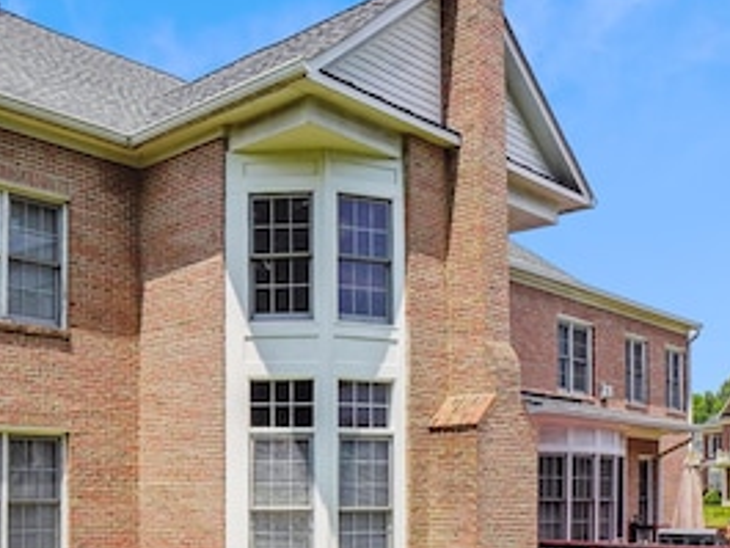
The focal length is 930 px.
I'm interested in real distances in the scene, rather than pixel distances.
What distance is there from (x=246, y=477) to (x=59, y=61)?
772 cm

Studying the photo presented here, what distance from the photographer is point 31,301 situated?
11477 millimetres

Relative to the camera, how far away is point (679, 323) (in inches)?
1041

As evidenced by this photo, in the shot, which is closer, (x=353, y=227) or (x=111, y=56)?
(x=353, y=227)

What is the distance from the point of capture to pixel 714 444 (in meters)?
69.0

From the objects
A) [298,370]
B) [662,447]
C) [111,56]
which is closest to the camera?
[298,370]

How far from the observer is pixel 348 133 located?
38.8ft

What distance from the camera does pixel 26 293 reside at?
11.4m

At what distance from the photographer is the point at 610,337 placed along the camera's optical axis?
77.5 feet

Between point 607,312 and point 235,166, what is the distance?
45.4 feet

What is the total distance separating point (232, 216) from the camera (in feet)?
39.2

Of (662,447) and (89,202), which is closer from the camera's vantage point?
(89,202)

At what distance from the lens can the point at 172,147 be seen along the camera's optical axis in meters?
12.6

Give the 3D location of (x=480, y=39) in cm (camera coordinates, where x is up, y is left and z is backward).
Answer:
(311, -147, -1345)

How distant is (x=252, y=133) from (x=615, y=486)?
11.5 m

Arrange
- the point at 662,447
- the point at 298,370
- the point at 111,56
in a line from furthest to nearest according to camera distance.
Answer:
the point at 662,447
the point at 111,56
the point at 298,370

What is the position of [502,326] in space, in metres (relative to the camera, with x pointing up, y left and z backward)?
(-0.73, -1.78, -12.96)

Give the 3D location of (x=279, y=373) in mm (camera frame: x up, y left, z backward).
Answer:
(-1236, 1081, -11571)

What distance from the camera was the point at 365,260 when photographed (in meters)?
12.2

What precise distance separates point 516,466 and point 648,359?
13.8 metres

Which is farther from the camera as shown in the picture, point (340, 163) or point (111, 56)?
point (111, 56)

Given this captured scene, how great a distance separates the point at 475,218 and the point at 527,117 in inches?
144

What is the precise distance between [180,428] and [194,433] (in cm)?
26
